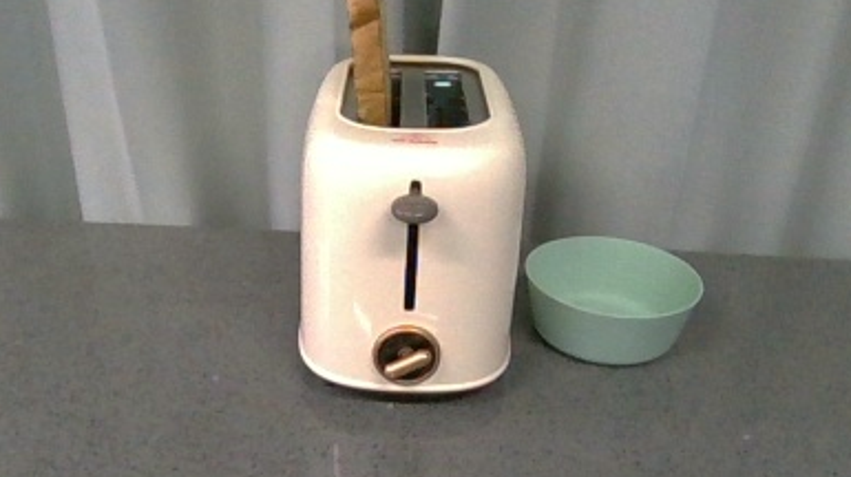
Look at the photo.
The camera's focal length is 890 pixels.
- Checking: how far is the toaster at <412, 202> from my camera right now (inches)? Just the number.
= 18.1
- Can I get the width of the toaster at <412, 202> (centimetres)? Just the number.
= 12.3
